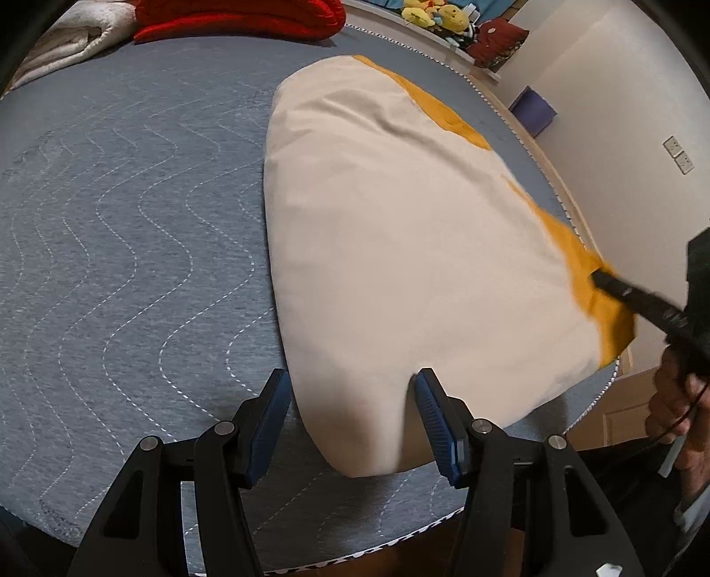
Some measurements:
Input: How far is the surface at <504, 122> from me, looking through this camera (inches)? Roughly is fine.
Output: 30
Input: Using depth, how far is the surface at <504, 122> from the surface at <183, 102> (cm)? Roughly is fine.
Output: 105
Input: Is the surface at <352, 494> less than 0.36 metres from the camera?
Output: yes
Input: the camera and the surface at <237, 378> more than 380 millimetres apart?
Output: no
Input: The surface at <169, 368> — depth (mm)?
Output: 160
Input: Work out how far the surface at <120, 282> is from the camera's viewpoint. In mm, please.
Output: 159
